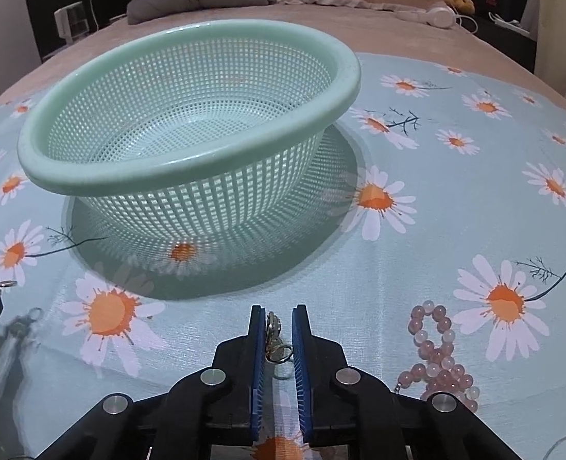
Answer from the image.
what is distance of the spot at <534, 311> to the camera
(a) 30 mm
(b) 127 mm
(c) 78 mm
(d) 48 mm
(b)

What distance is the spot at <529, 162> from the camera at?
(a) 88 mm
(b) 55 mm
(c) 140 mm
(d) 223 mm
(d)

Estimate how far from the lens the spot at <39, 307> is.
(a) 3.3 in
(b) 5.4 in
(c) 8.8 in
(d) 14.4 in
(b)

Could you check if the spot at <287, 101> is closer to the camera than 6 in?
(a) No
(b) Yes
(a)

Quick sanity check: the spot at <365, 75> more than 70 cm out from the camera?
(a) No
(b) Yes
(a)

